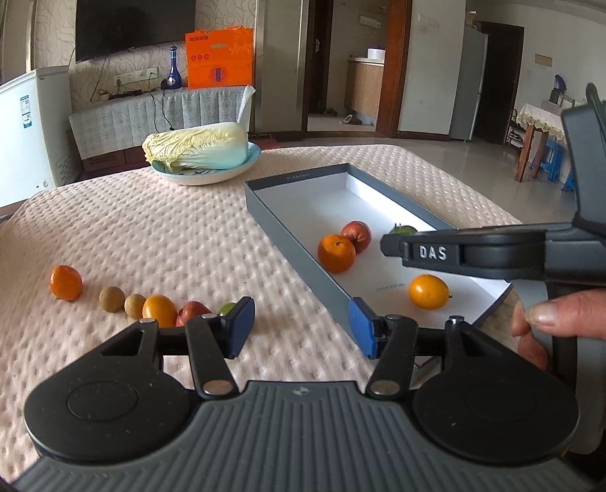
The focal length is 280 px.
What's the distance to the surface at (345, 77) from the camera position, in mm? 3232 millimeters
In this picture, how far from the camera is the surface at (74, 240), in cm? 30 centimeters
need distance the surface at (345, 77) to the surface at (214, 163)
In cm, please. 346 centimeters
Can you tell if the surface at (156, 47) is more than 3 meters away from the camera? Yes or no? No
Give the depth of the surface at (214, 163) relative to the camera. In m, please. 0.46 meters
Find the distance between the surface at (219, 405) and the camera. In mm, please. 52 millimeters
